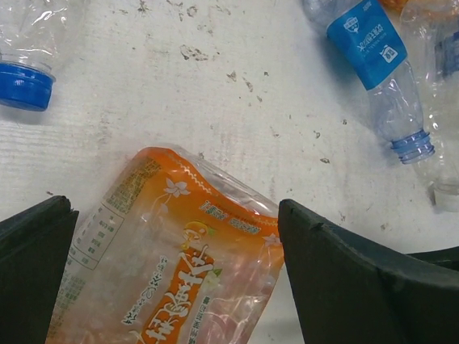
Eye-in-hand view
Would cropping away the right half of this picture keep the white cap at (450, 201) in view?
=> No
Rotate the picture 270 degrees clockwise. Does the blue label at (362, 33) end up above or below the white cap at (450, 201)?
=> Below
